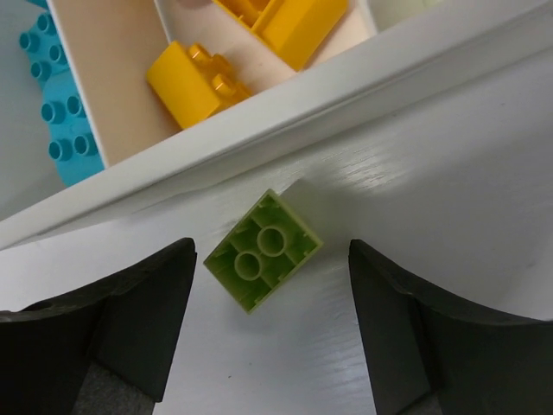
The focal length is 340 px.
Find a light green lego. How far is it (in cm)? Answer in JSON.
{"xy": [271, 242], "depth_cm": 12.9}
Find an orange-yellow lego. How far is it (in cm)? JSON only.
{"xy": [194, 82], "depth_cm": 12.5}
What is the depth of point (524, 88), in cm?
12.1
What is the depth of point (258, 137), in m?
0.062
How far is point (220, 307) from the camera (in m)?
0.176
